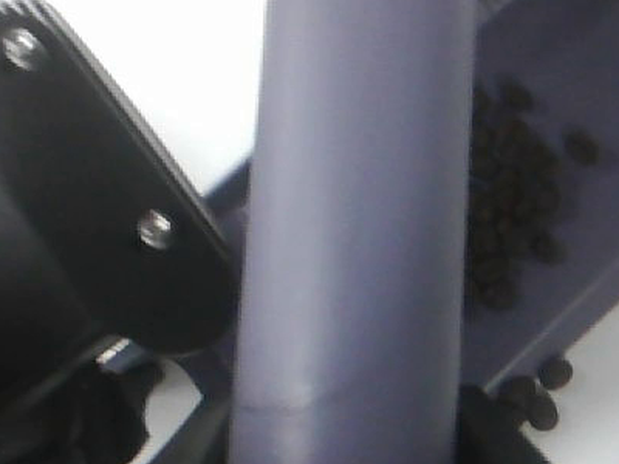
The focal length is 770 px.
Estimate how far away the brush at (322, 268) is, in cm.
10.0
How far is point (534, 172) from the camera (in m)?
0.229
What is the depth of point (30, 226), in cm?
15.8
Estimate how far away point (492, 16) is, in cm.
23.6
